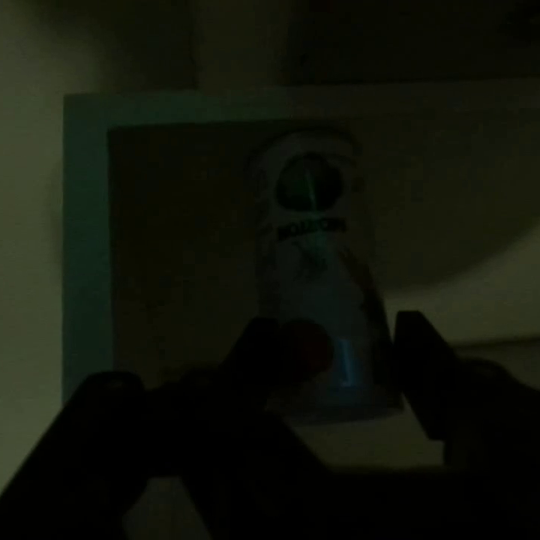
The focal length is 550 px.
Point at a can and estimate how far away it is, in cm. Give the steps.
Position in the image: (319, 289)
Edge pixels: (292, 132), (338, 421)
Size in pixels = sqrt((338 - 292)^2 + (421 - 132)^2) = 293 px
True size ≈ 9.1 cm
Distance = focal length * true size / size in pixels = 550 * 9.1 / 293 = 17.1 cm
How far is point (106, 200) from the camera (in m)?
0.161
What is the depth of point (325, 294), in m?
0.161
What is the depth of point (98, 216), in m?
0.159
